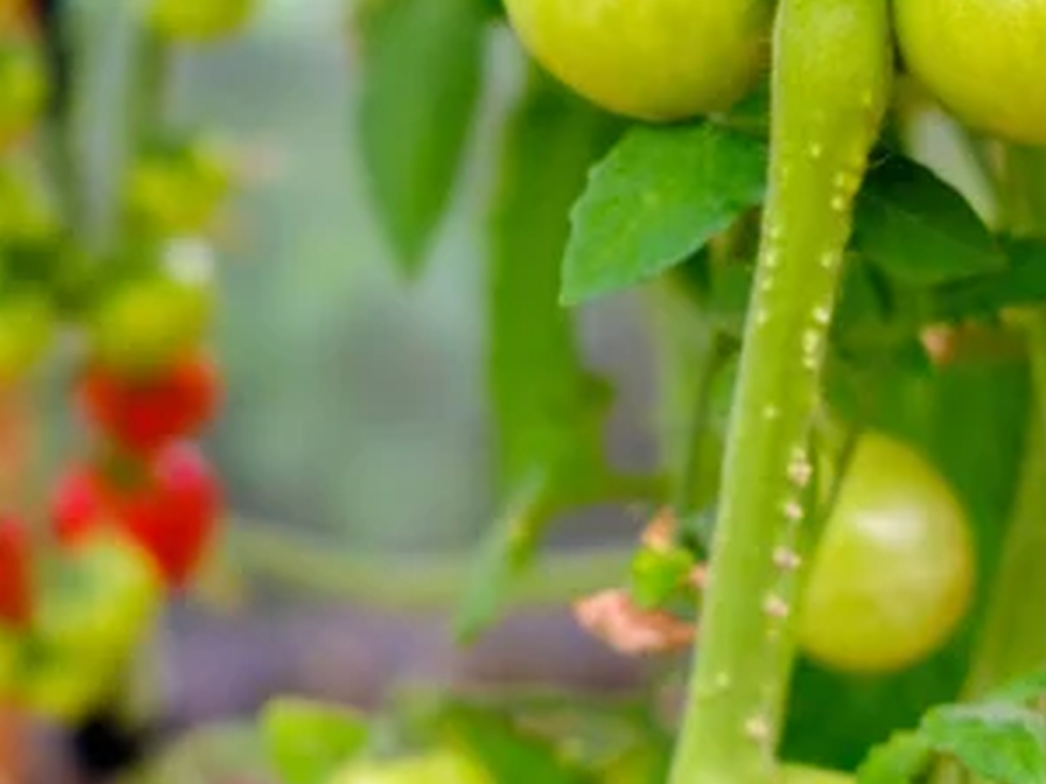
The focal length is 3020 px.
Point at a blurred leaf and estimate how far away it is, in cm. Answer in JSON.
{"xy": [529, 288], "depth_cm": 68.8}
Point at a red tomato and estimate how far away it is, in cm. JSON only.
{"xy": [148, 509], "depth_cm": 108.6}
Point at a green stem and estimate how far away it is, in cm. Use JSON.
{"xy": [792, 243], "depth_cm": 48.6}
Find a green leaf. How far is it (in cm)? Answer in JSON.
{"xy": [428, 68], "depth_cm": 71.6}
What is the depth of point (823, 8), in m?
0.475
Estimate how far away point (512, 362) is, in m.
0.693
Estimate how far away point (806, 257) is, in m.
0.487
